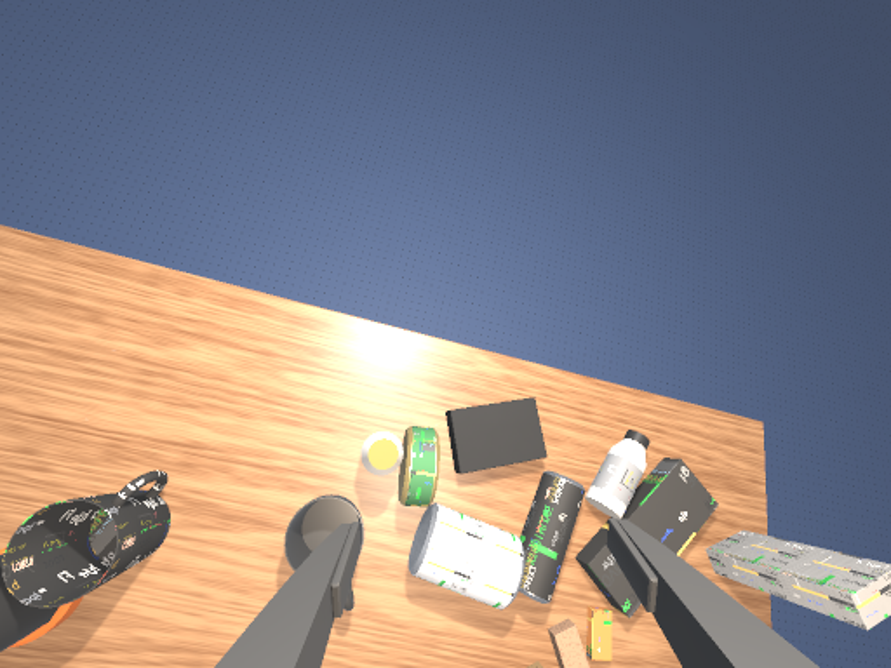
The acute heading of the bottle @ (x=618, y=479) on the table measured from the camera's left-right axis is 54°.
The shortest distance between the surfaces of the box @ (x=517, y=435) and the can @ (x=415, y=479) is 0.023 metres.
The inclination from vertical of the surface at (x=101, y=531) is 89°.
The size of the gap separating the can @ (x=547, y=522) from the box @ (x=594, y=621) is 0.066 metres.
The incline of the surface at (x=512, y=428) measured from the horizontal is 0°.
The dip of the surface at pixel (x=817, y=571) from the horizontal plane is 90°.
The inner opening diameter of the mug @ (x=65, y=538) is 0.077 metres.
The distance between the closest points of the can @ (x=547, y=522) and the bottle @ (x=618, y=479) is 0.011 metres.
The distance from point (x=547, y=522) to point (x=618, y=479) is 0.110 metres.
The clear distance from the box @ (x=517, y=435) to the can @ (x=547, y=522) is 0.016 metres.
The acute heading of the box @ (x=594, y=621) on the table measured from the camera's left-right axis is 83°.
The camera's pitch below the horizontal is 71°.
